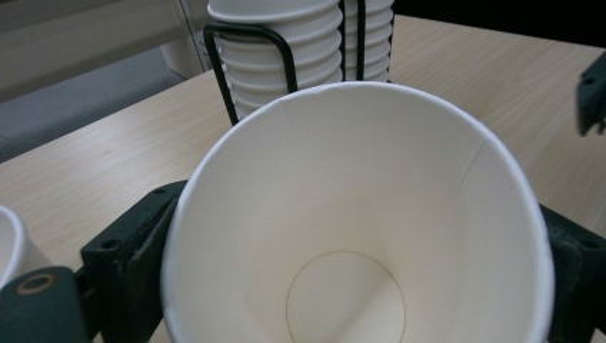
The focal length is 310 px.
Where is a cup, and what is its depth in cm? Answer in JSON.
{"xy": [358, 220], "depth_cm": 12.0}
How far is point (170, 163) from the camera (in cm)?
29.7
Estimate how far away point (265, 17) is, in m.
0.172
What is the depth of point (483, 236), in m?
0.074
